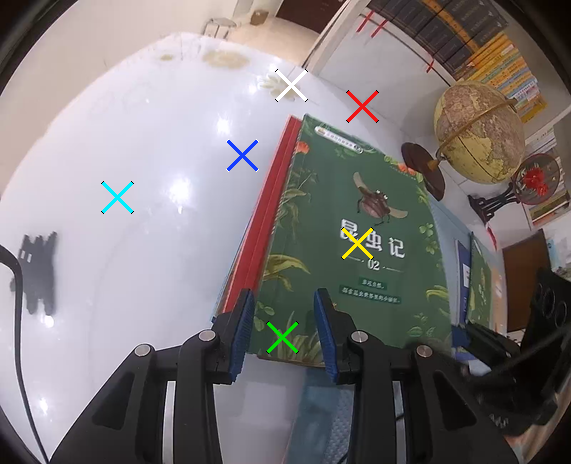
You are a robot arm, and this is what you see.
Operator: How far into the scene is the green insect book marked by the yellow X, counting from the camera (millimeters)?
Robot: Around 151 millimetres.
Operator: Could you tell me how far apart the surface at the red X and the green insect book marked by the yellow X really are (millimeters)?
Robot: Straight line: 360 millimetres.
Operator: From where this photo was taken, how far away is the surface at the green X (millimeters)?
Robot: Roughly 114 millimetres from the viewpoint.
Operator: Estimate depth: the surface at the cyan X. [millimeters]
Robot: Looks like 152 millimetres.
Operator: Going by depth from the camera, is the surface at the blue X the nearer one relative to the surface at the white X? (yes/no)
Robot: Yes
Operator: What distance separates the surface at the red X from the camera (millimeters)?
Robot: It's about 366 millimetres away.
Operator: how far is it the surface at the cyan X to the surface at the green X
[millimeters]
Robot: It's about 177 millimetres.
